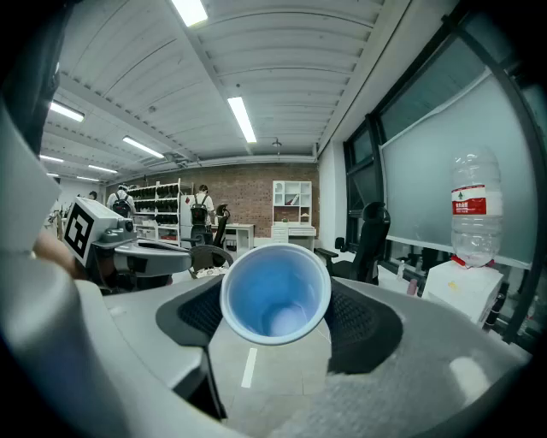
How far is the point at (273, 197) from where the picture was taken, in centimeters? ~312.8 cm
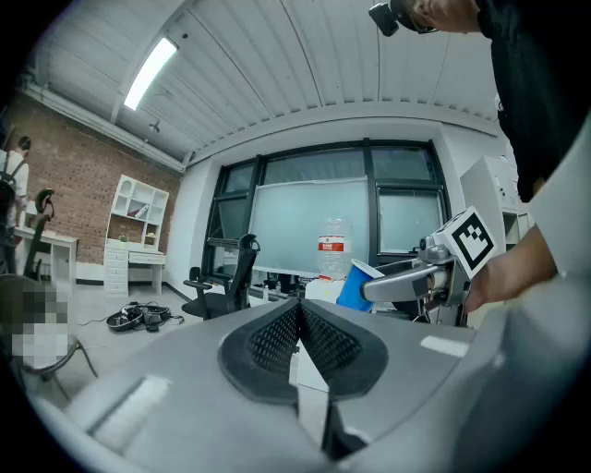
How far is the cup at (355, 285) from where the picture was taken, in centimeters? ~17.0 cm
